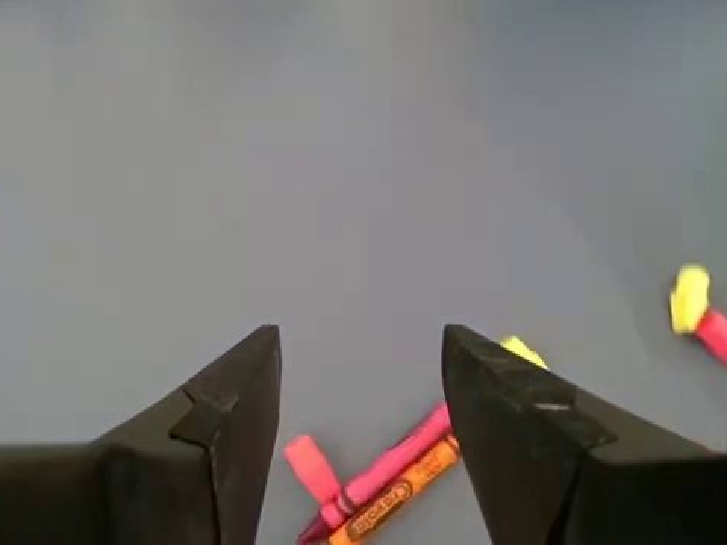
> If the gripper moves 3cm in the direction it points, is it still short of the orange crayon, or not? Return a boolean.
true
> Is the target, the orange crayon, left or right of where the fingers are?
right
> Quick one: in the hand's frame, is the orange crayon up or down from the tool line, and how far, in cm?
7.0 down
